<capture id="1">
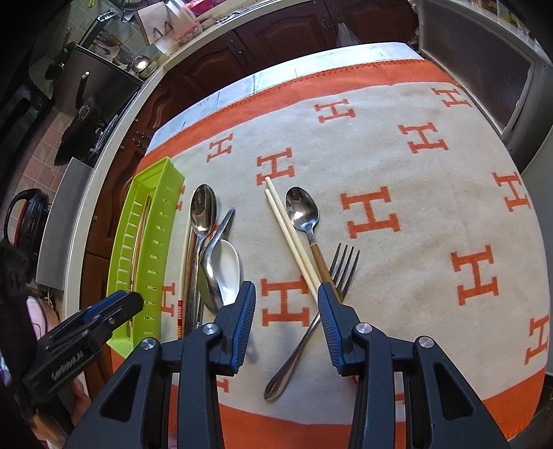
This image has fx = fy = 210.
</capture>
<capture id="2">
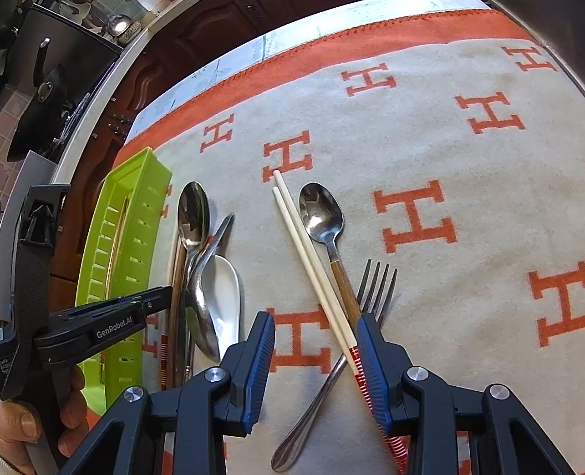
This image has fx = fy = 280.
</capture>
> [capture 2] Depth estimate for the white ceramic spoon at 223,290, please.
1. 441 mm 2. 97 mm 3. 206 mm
3
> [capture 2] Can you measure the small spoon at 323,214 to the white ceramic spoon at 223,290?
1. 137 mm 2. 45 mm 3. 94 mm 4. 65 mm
3
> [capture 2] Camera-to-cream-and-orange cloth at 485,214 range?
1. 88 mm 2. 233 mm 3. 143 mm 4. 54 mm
3
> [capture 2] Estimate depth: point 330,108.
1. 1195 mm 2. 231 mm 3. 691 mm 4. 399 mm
2
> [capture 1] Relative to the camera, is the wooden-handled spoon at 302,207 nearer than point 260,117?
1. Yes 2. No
1
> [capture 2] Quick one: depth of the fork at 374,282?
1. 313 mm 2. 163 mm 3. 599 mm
2
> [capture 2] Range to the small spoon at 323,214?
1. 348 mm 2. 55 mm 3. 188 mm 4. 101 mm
3
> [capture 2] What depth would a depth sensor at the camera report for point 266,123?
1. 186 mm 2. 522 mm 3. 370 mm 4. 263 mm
4
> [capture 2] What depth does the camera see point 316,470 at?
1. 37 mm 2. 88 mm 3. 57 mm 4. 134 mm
4
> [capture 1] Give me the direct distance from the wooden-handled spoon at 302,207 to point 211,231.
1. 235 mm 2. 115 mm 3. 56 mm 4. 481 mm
2
